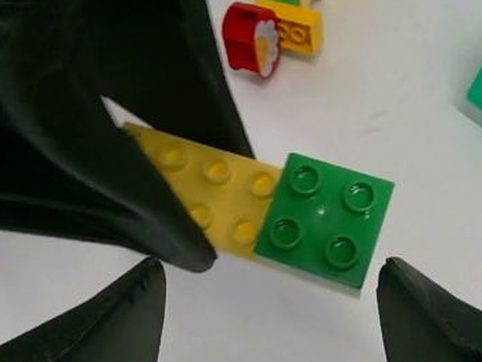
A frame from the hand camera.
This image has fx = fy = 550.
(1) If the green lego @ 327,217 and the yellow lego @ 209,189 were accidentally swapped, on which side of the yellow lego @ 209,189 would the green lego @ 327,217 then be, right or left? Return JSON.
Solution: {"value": "left"}
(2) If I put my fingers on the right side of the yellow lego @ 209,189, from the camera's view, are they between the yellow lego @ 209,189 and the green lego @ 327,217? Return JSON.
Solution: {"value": "yes"}
